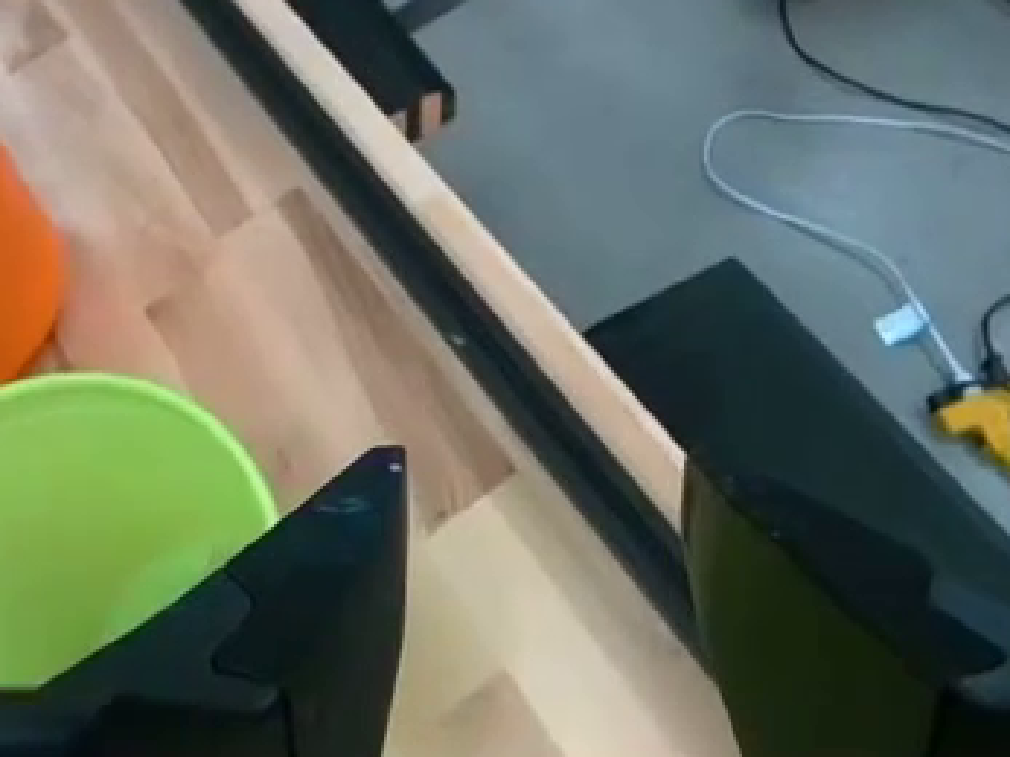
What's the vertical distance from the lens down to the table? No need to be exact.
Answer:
It's 33 centimeters up.
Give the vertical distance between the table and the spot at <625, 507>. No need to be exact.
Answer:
It's 2 centimeters up.
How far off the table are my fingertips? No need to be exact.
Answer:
The tips are 22 centimeters up.
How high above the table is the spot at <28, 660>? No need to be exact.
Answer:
Its height is 3 centimeters.
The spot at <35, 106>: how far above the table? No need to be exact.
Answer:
Its height is 0 centimeters.
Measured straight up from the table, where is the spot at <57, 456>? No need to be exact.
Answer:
It's 9 centimeters up.
